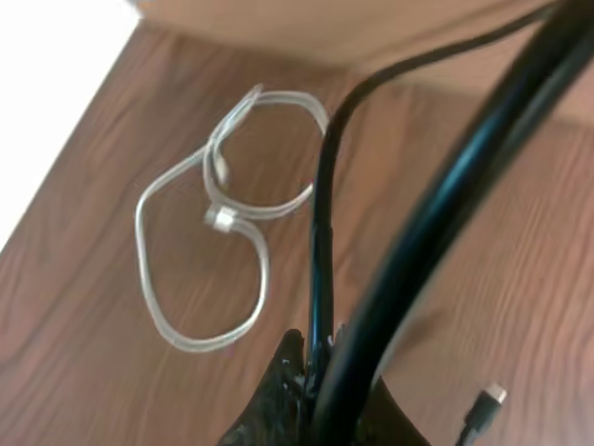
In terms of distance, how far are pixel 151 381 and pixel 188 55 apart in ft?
1.055

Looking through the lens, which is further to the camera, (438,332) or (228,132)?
(228,132)

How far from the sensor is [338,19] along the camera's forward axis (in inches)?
12.60

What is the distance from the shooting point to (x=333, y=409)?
0.061m

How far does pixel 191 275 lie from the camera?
35.0 cm

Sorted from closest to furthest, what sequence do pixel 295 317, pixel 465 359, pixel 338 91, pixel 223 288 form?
1. pixel 465 359
2. pixel 295 317
3. pixel 223 288
4. pixel 338 91

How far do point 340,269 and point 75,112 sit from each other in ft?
1.085

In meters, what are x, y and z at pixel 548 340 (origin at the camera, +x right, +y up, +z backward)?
(0.165, -0.077, -0.258)

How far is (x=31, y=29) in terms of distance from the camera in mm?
367

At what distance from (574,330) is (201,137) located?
34.1 centimetres

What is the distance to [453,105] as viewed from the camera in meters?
0.326

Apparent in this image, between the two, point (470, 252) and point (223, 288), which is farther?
point (223, 288)

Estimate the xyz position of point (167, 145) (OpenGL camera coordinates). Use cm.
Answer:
(-12.7, 7.7, -40.1)

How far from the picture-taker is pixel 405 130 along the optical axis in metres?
0.332

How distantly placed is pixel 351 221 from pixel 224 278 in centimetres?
11.6

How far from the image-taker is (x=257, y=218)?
348 millimetres

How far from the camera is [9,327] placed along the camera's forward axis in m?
0.391

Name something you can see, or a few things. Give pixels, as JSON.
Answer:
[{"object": "white cable", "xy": [218, 222]}]
